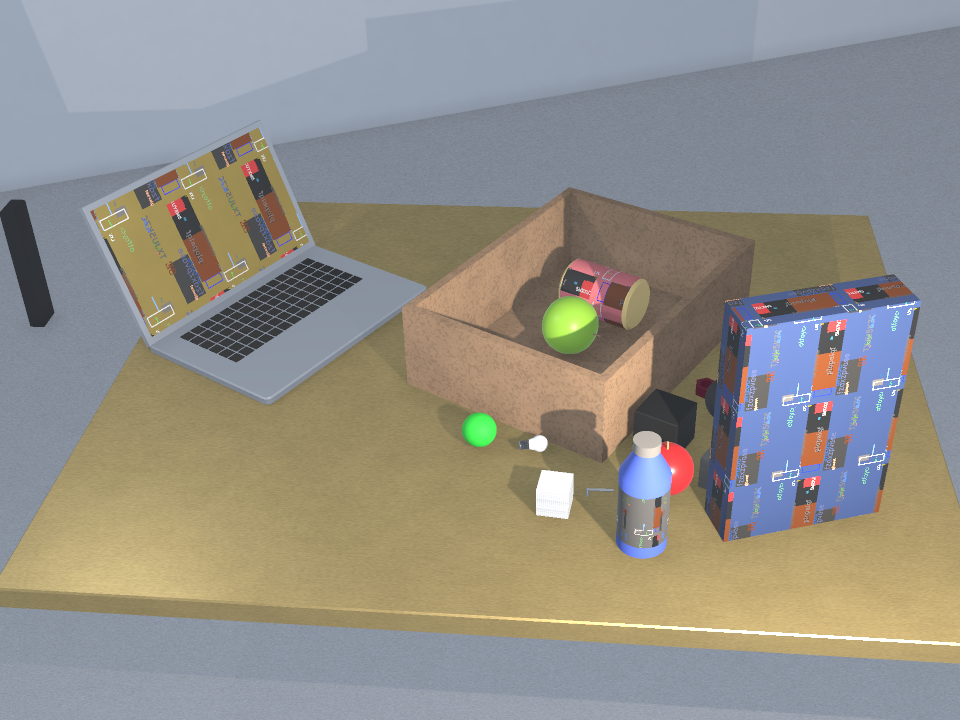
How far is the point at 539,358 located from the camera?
149.3 centimetres

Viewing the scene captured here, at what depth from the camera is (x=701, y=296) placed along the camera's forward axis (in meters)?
1.614

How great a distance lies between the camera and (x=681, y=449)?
144.6 centimetres

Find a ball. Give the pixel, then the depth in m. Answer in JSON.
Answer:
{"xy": [479, 429], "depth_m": 1.522}

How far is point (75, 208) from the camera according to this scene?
350.9 cm

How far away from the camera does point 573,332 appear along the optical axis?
1.656 meters

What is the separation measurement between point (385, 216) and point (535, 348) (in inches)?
18.22

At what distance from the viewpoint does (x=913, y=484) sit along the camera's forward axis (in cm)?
146.9

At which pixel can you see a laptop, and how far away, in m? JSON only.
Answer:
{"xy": [236, 270], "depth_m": 1.846}

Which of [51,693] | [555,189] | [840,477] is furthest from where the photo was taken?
[555,189]

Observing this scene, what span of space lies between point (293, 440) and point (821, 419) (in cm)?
64.5

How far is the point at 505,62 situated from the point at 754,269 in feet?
7.338

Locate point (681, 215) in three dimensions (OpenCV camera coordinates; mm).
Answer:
(327, -234, 2029)

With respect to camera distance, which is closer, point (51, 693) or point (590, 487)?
point (590, 487)

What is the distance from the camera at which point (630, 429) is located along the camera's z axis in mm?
1558

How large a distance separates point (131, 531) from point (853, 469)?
81.9cm

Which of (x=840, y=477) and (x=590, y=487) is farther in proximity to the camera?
(x=590, y=487)

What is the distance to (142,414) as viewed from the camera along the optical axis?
1624mm

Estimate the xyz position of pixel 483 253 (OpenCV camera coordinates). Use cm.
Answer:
(0.5, -14.5, 170.4)
